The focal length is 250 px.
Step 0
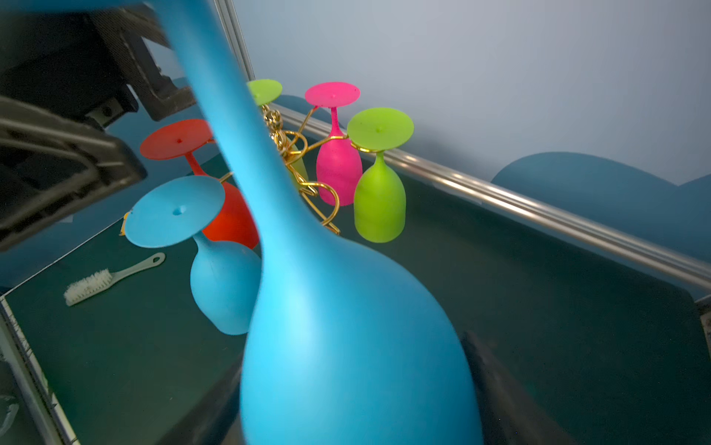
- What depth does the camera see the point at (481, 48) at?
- 43.5 cm
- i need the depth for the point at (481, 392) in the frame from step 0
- 7.1 cm
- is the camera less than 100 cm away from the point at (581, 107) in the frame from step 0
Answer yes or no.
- Yes
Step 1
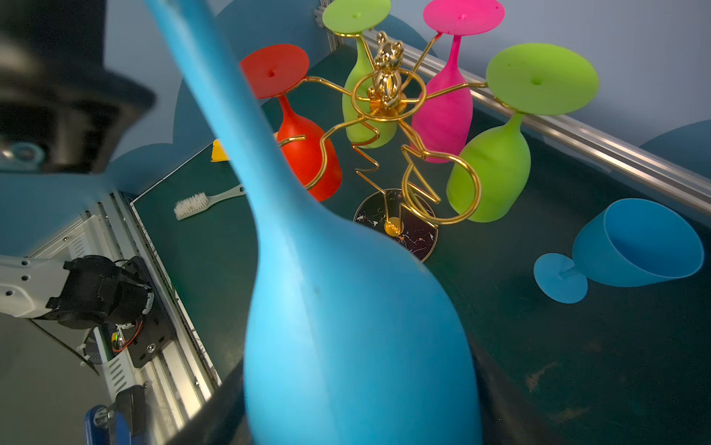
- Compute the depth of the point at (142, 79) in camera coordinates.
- 54.7 cm
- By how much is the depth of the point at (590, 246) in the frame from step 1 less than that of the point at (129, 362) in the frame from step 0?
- 12.4 cm
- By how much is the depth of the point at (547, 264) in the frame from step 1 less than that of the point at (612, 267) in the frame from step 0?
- 8.3 cm
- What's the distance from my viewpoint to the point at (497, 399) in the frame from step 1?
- 6.1 cm
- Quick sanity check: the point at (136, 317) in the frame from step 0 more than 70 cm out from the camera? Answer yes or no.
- No
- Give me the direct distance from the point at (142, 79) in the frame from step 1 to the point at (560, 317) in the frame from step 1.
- 89.9 cm
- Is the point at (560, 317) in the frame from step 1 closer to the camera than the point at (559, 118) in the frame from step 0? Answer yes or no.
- Yes
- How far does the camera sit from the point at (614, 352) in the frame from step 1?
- 35.1 cm
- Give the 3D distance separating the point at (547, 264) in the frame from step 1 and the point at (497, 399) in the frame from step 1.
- 45.1 cm
